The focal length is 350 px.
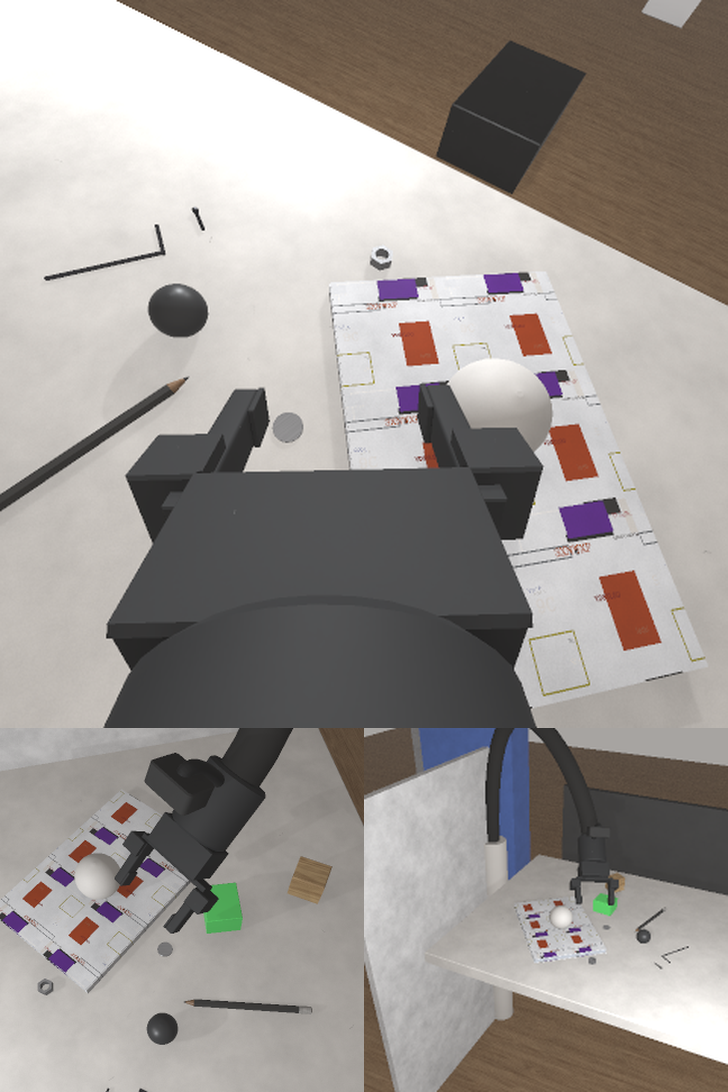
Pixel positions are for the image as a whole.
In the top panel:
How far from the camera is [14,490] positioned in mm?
180

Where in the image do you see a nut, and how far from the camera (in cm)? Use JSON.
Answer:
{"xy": [384, 254], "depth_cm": 27.3}

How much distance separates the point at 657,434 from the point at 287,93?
1.428 ft

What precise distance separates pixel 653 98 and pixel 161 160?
8.331 ft

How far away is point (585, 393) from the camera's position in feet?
0.770

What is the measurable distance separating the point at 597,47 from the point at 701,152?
0.876 metres

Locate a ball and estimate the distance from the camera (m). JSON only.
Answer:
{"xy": [504, 398], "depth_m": 0.166}

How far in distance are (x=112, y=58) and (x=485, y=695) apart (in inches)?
20.68

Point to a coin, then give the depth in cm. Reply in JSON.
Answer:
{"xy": [287, 426], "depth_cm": 21.4}

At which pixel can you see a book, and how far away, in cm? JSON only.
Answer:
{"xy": [584, 487], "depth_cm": 20.9}

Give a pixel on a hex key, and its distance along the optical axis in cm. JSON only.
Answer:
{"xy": [114, 263], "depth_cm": 24.7}

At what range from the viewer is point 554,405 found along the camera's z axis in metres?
0.229

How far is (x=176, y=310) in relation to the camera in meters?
0.205

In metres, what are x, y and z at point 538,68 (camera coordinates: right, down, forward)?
(0.714, -1.211, 1.427)

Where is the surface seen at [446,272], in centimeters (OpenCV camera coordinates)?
(6.6, -7.3, 27.7)

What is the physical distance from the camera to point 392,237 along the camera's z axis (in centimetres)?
28.6

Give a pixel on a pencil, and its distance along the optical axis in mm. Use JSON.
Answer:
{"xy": [42, 473], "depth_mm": 185}

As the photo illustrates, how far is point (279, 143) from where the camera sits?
317mm

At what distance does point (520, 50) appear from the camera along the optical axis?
1.465 m

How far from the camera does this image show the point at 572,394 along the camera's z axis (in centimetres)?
23.3
